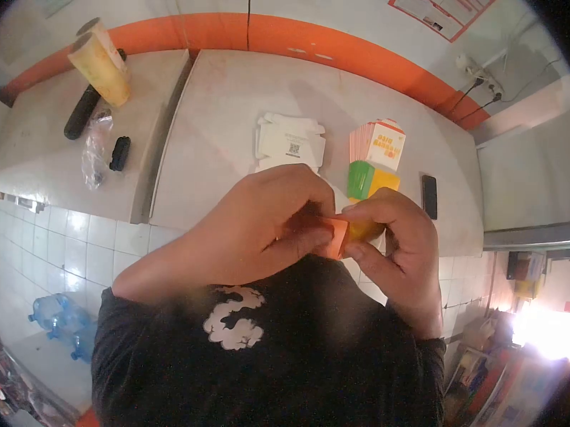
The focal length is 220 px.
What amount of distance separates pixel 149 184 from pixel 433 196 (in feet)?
3.337

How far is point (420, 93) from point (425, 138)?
0.245 metres

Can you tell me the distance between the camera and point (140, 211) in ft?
1.843

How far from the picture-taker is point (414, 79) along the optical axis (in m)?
0.739

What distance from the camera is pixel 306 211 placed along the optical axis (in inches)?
6.71

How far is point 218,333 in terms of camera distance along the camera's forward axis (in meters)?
0.180

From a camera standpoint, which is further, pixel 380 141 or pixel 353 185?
pixel 353 185

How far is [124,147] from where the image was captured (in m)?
0.515

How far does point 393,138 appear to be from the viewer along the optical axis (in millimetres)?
526

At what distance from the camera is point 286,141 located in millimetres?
610

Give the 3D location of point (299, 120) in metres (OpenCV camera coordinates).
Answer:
(0.048, -0.283, 0.624)

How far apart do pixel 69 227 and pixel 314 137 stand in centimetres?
202.7

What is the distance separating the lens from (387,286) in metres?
0.182

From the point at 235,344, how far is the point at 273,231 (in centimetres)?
11.3

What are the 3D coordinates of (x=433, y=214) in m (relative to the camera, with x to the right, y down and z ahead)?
(0.585, 0.004, 0.710)

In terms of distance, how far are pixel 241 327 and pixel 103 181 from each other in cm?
62.7

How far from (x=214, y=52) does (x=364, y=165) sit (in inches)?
27.30

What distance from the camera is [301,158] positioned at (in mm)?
606

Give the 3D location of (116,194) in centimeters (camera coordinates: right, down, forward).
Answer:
(-50.8, -6.0, 51.7)
